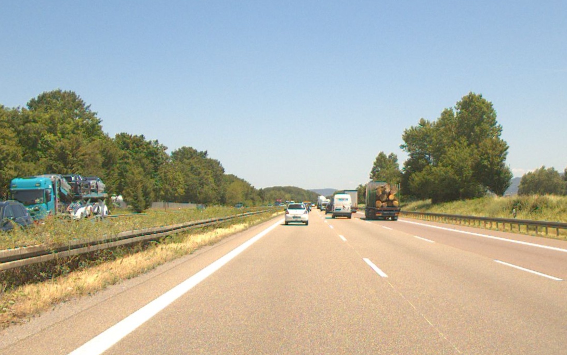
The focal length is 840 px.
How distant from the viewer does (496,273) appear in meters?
18.8

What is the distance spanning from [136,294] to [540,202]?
49.0 m

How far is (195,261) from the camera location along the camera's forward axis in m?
22.4

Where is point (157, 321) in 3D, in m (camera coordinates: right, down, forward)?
(-1.64, 1.79, 10.96)

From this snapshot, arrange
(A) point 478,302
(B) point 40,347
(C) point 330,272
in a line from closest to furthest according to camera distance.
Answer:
(B) point 40,347
(A) point 478,302
(C) point 330,272

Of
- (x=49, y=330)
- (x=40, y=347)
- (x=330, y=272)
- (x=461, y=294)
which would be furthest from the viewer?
(x=330, y=272)

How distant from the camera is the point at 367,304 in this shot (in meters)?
12.7

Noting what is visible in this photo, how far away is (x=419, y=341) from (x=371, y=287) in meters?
6.05

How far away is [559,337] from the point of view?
32.3 feet

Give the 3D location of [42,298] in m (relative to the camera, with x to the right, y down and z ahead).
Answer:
(-3.63, 1.73, 12.75)

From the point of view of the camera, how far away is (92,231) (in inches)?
713

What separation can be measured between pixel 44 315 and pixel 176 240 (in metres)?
17.1

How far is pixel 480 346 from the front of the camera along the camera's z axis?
903cm

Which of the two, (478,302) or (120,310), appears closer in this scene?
(120,310)

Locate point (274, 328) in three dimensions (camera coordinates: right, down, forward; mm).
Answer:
(-116, 1763, 10279)

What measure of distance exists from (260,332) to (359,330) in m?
1.22

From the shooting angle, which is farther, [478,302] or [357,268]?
[357,268]

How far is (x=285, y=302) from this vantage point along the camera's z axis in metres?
13.1

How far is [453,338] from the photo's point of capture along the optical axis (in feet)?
31.2

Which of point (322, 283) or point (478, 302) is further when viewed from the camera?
point (322, 283)

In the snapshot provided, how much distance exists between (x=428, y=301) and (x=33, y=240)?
705cm

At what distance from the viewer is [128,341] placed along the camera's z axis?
938 centimetres

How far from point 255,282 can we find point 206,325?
18.9ft
